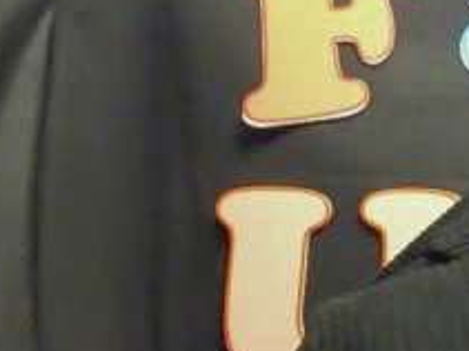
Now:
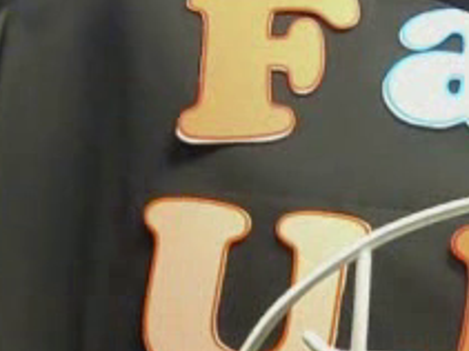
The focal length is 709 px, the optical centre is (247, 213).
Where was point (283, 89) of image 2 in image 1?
[352, 62]
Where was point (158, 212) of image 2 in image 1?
[231, 205]
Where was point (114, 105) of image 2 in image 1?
[175, 99]
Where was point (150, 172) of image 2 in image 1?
[218, 163]
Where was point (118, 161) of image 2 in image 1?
[185, 157]
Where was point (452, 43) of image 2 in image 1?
out of view
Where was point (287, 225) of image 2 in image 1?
[372, 206]
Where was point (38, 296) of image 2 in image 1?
[112, 304]
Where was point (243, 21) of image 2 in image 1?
out of view
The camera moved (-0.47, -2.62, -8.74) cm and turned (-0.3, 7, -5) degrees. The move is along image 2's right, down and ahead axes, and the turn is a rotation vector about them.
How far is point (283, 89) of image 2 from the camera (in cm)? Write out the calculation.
In image 1: (352, 62)
Lens distortion: too large to triangulate
Estimated depth ≈ 111.0 cm
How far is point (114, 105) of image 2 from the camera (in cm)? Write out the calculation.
In image 1: (175, 99)
Lens distortion: too large to triangulate
Estimated depth ≈ 118.2 cm
